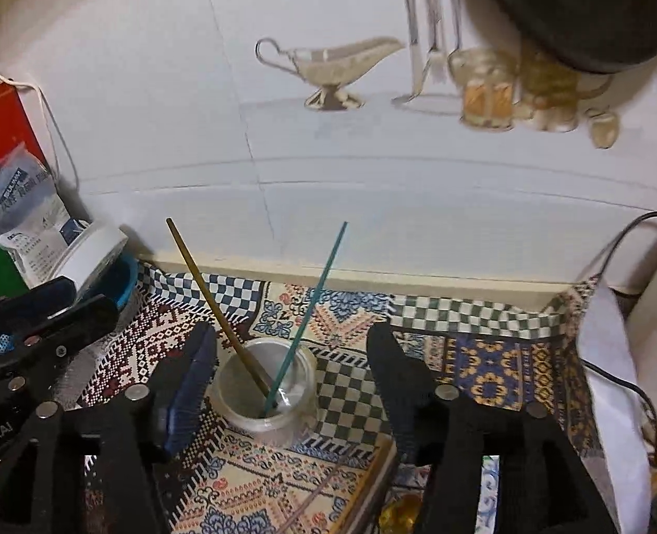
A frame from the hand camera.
Which one is farther, camera-wise: pixel (352, 61) or pixel (239, 397)?
Answer:
Pixel (239, 397)
Which one is farther, camera-wise: pixel (338, 444) or pixel (325, 353)?
Answer:
Pixel (325, 353)
Work out how far pixel (71, 128) is from the camera's viewpoint. (in centimetres)
Answer:
Roughly 33.0 cm
Give the depth of pixel (40, 205) relative to the camera. (in centimetres)
Answer:
Roughly 32.7 cm
Estimate the camera's range to pixel (536, 254). (in centimetres)
Answer:
Roughly 33.3 cm
